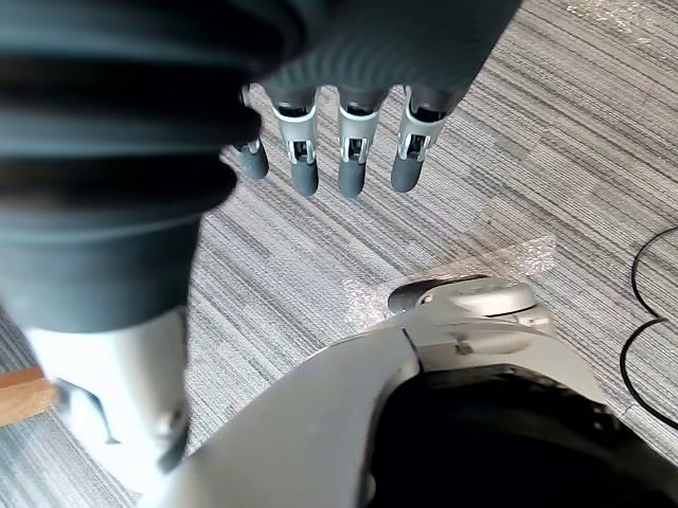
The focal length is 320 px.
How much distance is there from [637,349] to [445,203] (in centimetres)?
43.1

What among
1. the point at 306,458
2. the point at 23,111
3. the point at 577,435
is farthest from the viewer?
the point at 577,435

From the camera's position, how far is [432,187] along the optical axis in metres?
0.648

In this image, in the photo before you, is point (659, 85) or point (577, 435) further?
point (659, 85)

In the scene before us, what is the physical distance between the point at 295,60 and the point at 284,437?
0.315ft

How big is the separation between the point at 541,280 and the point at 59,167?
0.704 m

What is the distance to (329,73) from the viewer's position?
6.6 centimetres

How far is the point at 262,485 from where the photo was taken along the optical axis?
0.285 feet

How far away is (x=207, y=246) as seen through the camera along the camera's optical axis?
2.368 feet

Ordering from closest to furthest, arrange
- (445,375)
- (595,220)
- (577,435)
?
(577,435)
(445,375)
(595,220)

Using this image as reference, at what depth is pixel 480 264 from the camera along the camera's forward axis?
2.021ft

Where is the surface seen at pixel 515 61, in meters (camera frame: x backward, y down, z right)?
(-0.653, -0.422, 0.380)

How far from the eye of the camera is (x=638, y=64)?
612 mm

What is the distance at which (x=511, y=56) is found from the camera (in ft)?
2.152

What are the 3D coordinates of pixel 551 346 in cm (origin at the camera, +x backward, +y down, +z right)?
(-20.2, 5.1, 14.0)

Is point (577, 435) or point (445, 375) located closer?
point (577, 435)

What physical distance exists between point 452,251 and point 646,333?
368 mm

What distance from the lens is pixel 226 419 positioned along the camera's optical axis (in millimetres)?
674

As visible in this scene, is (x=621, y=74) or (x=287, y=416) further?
(x=621, y=74)

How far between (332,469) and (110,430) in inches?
2.37

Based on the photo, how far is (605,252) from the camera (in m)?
0.587

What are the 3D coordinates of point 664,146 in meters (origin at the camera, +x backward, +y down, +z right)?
(-0.588, -0.228, 0.632)

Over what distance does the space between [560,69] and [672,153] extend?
26.3 cm
